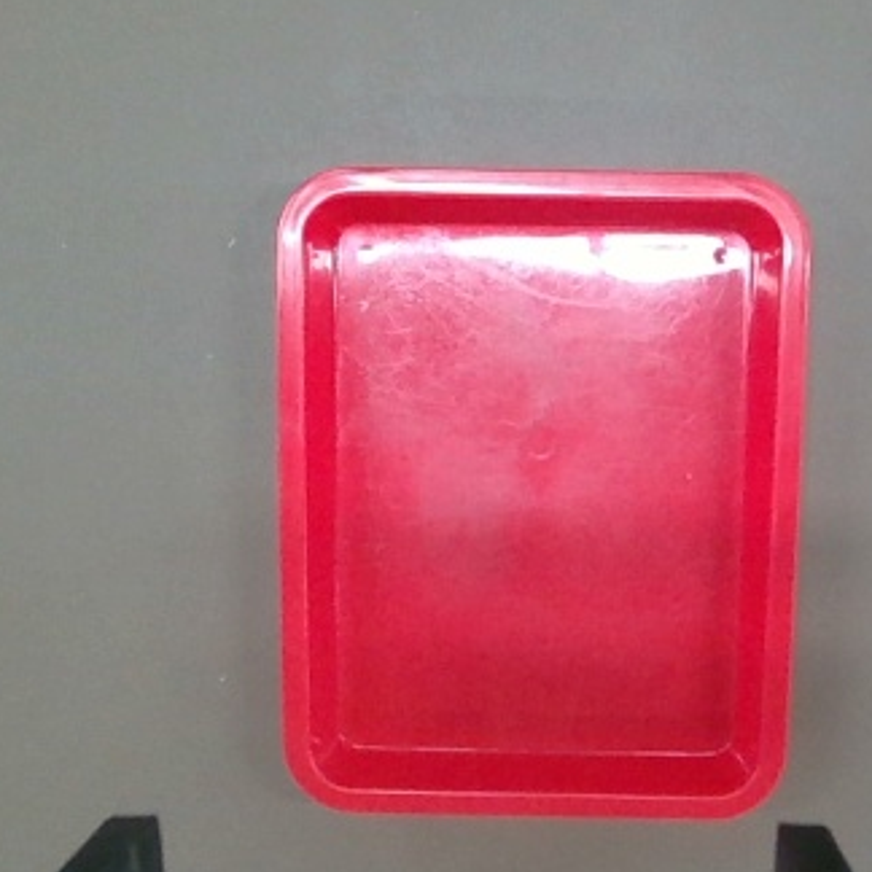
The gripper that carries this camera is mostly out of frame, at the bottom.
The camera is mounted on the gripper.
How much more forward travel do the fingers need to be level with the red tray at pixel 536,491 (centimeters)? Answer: 39.6 cm
